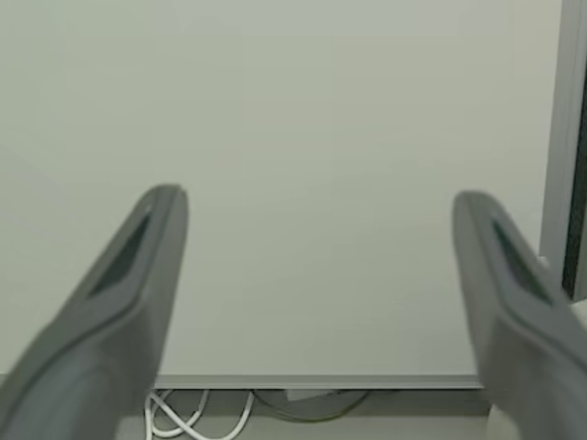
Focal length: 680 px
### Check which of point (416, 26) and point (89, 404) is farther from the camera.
Point (416, 26) is the farther one.

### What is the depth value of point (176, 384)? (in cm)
I'd say 86.8 cm.

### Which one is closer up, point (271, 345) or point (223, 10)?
Looks like point (223, 10).

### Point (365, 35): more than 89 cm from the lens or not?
No

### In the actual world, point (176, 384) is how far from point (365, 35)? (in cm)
It comes to 49.0 cm.

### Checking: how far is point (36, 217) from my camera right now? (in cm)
78.7 cm or so.

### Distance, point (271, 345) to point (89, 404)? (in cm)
About 77.6 cm apart.

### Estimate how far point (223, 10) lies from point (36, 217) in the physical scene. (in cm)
Just about 32.5 cm.

